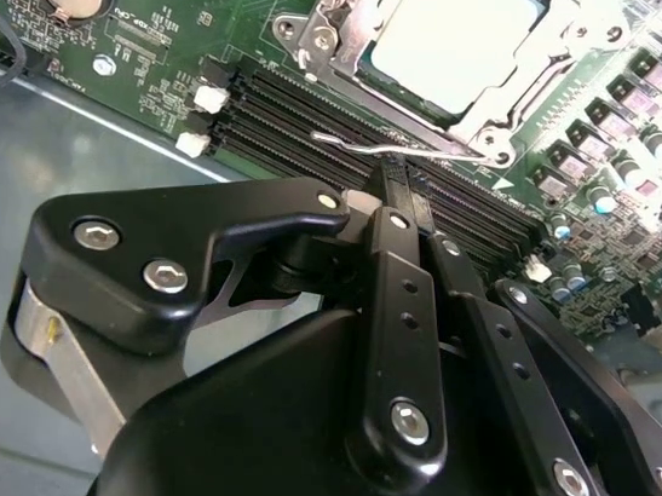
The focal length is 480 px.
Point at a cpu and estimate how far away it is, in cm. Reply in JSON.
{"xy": [456, 24], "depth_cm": 15.1}
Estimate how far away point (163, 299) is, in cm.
6.8
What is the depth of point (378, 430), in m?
0.059
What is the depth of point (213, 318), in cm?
9.5
